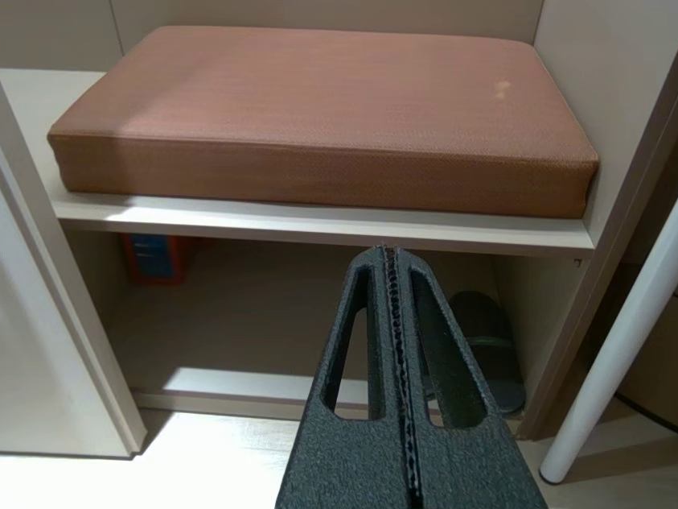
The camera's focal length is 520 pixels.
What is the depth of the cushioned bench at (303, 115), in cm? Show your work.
True span ≈ 65.8 cm
Opposite edges: (74, 103), (583, 131)
Span in the image = √((583 − 74)² + (131 − 103)²) = 510 px
Distance from the camera = focal length × true span / span in the image = 520 × 65.8 / 510 = 67.1 cm
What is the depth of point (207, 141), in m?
0.631
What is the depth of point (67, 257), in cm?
63.0
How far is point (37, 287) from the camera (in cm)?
61.1
